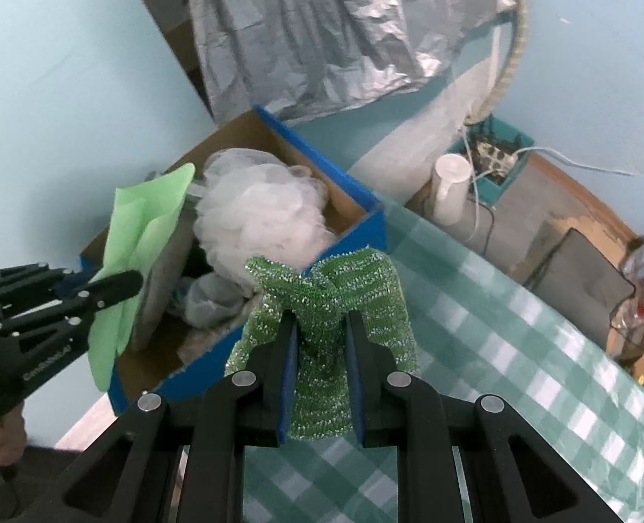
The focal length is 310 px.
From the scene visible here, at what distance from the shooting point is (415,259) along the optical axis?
1.068ft

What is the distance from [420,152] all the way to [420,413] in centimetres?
101.5

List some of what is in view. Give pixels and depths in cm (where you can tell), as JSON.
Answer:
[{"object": "silver foil curtain", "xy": [334, 20], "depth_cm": 37.1}, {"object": "white mesh bath pouf", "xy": [259, 215]}, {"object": "box", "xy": [364, 230], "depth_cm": 24.3}, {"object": "glittery green scrubbing cloth", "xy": [364, 290], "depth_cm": 12.0}, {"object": "white cup", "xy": [452, 190], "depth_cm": 89.1}]

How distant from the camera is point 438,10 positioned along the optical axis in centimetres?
47.0

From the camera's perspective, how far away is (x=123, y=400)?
0.753 ft

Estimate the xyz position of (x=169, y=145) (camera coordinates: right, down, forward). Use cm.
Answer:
(-23.5, -17.6, 40.8)

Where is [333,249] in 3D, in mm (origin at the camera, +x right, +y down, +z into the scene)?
(8, -9, 230)

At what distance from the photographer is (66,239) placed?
37.3 cm

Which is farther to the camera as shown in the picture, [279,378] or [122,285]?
[122,285]

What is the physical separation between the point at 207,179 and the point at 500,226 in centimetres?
109.7

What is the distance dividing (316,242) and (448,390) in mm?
190

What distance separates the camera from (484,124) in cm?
106.5

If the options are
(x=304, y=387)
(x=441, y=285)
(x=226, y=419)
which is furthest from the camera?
(x=441, y=285)

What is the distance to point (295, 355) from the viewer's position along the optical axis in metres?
0.10

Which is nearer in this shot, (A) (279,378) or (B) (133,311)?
(A) (279,378)

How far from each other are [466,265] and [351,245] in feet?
0.48

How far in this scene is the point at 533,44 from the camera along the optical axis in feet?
2.15

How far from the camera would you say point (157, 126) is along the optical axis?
37.4cm
